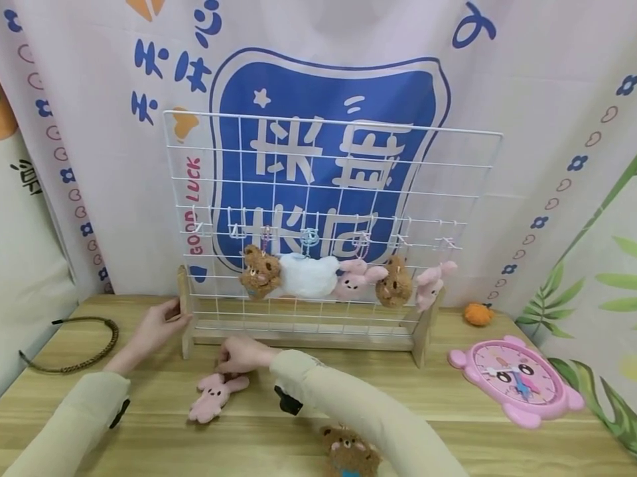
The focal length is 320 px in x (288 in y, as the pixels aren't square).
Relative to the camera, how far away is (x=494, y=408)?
578 millimetres

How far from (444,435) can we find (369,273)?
0.963 ft

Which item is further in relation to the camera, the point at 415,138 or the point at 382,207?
the point at 382,207

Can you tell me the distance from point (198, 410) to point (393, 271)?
0.381 m

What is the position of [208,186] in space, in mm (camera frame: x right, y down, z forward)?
(-201, -105, 566)

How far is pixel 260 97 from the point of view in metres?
0.503

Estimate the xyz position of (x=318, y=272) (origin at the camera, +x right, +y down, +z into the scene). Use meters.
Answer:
(-0.001, 0.061, 0.506)

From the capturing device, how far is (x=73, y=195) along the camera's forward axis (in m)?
0.602

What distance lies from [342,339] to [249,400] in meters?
0.218

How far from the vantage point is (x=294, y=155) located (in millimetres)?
569

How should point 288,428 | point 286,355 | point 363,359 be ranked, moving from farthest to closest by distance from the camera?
point 363,359, point 288,428, point 286,355

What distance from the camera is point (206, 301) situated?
0.661 metres

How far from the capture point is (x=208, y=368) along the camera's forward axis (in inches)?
22.80

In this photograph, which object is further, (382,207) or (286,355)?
(382,207)

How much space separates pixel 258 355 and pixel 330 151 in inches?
15.15

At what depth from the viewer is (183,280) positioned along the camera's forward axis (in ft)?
1.722

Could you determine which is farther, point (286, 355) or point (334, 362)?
point (334, 362)

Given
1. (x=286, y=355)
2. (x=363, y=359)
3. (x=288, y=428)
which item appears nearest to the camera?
(x=286, y=355)

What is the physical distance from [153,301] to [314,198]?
44.8cm

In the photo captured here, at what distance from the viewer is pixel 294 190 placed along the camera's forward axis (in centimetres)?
61.0

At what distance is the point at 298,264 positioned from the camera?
0.507 m

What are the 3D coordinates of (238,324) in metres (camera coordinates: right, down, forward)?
(-0.159, 0.191, 0.624)

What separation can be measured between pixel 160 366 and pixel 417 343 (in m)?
0.489
